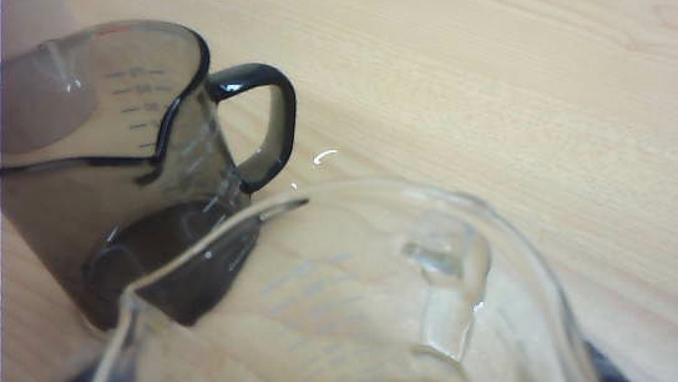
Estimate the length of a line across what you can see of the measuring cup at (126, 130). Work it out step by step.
Actual span ≈ 6.3 cm
Edges: (47, 42), (212, 226)
Span in the image = √((212 - 47)² + (226 - 42)²) = 247 px
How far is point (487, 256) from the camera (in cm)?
15.8
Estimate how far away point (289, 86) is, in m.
0.16
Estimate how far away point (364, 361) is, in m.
0.14
